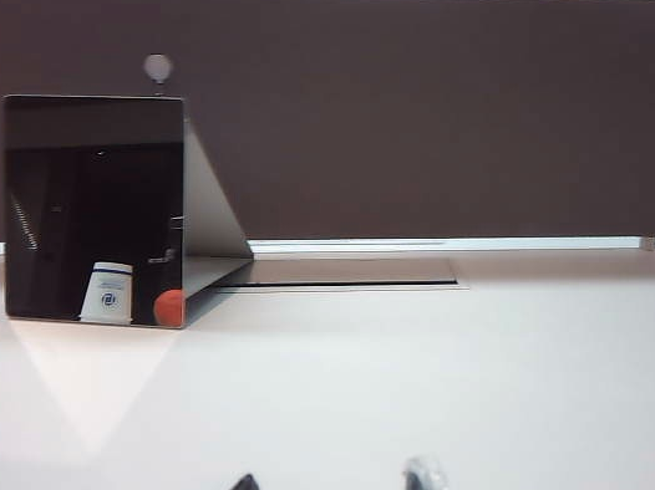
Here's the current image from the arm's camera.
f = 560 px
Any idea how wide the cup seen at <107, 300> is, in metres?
Roughly 0.048 metres.
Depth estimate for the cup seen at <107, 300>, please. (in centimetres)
Roughly 59.2 centimetres.
